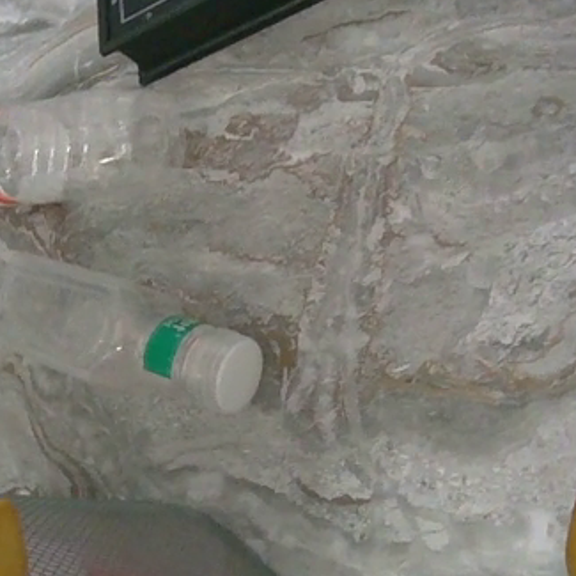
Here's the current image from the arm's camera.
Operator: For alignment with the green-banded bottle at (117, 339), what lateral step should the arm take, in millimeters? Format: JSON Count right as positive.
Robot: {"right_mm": -90}
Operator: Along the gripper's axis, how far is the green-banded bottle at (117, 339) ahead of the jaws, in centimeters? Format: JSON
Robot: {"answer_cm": 24.2}
